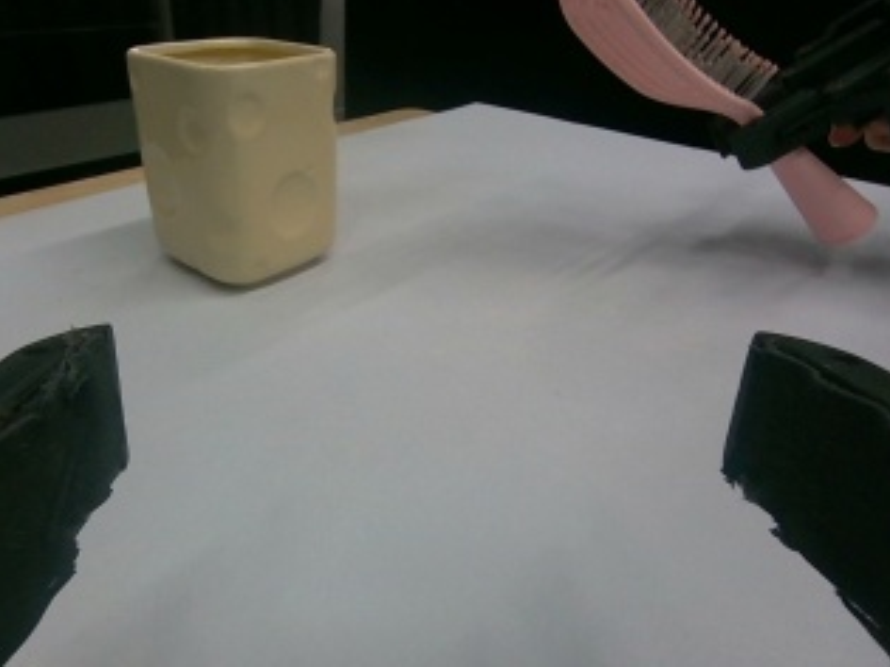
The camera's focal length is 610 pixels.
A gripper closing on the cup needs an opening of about 4 inches.
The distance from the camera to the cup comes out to 11 inches.
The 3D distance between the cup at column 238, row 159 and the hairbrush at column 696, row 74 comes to 9 inches.
